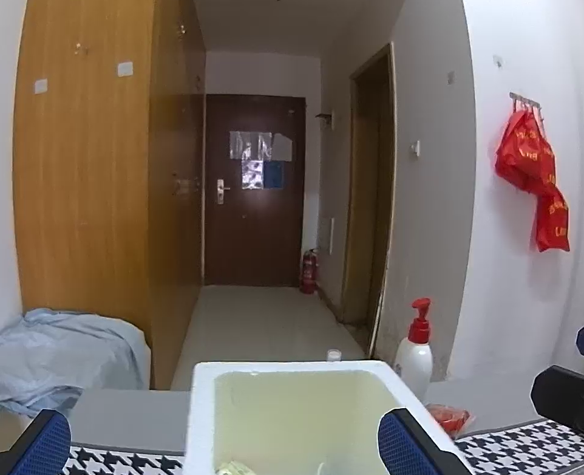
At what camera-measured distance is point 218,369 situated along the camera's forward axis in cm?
30.2

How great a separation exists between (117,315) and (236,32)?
2.957m

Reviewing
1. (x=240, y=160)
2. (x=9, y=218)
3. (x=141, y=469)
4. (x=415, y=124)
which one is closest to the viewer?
(x=141, y=469)

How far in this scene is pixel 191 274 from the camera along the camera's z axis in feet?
9.174

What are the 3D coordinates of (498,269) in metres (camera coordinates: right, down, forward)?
(0.909, 0.100, 1.459)

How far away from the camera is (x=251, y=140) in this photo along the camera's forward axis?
12.546 feet

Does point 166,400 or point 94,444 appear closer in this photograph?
point 94,444

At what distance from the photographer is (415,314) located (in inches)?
72.94

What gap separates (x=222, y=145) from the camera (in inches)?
149.06

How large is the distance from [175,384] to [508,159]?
6.484 ft

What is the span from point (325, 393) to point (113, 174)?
1.248m

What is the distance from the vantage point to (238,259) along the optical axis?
3950mm

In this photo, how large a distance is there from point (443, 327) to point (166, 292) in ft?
4.340

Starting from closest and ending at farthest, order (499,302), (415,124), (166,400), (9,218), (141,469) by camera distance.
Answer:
(141,469) → (166,400) → (9,218) → (499,302) → (415,124)

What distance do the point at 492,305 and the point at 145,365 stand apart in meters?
1.488

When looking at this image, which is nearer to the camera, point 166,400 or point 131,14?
point 166,400

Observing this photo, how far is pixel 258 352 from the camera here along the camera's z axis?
94.46 inches

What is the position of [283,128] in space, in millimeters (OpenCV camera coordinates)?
(-62, -1157, 3860)

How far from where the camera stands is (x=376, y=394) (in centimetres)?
30.2

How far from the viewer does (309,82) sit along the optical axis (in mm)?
3845

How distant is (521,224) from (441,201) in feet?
1.320

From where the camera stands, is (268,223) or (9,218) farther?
(268,223)

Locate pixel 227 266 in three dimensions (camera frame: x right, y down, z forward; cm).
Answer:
(-68.7, 31.2, 393.8)
